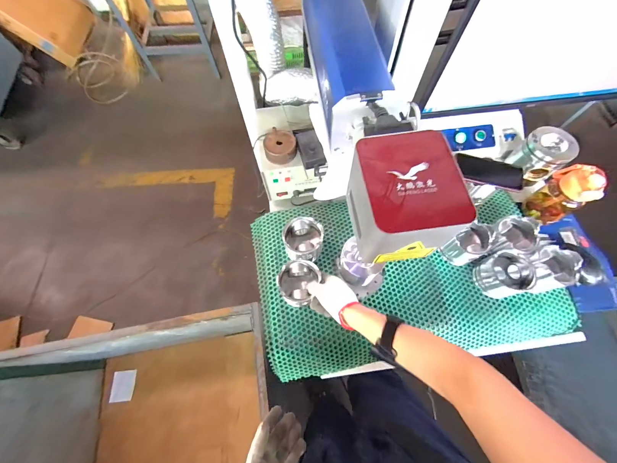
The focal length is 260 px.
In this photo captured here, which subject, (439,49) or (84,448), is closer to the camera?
(439,49)

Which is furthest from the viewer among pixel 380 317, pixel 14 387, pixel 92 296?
pixel 92 296

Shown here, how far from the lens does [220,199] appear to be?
1.63m

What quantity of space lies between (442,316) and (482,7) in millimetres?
812

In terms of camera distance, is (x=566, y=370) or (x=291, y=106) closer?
(x=291, y=106)

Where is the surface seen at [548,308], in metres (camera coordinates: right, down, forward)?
(0.568, 0.181, 0.618)

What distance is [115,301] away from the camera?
1.43m

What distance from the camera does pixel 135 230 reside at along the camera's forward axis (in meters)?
1.56

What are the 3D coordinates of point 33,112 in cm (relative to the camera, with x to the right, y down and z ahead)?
(-191.5, -82.8, 182.1)

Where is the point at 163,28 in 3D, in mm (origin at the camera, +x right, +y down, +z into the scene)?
(-1139, -1596, 2062)

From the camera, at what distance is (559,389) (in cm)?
92.9

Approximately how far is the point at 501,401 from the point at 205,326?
0.81 m

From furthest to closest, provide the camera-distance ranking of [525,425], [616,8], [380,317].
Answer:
[616,8]
[380,317]
[525,425]

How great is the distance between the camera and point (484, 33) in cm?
71.1

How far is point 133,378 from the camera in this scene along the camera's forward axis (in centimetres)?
104.1

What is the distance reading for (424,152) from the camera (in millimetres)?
278

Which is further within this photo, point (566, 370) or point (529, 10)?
point (566, 370)

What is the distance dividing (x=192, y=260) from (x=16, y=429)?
0.93m

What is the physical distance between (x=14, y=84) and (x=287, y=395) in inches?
109.09

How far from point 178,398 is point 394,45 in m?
1.27

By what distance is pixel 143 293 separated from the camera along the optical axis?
1.47 m

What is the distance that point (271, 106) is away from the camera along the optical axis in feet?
2.33

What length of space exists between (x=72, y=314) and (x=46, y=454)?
0.85 meters
